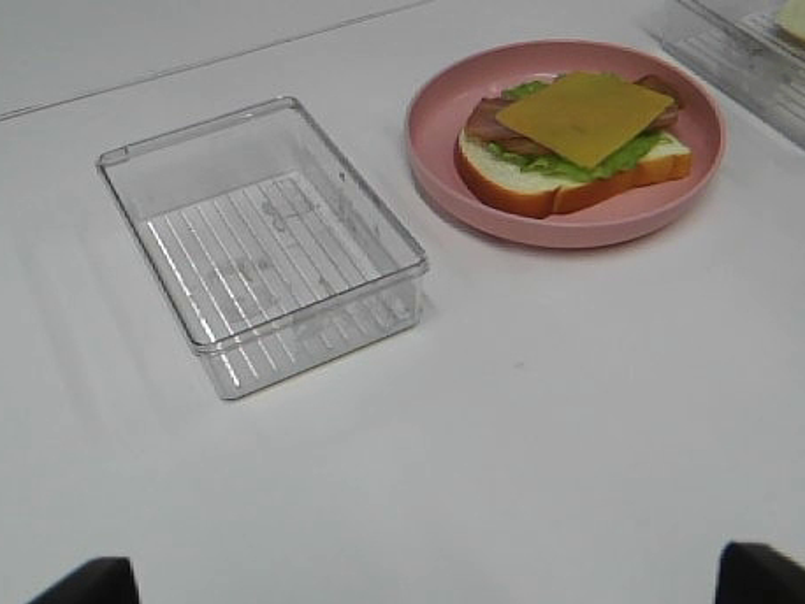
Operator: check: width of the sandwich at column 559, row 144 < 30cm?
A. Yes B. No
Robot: A
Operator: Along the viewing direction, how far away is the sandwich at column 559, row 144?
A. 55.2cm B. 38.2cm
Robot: A
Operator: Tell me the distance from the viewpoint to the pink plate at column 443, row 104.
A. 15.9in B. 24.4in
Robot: B
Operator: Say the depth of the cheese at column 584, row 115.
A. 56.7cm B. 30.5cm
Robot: A
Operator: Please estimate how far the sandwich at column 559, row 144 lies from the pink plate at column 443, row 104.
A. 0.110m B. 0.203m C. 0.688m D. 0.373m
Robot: A
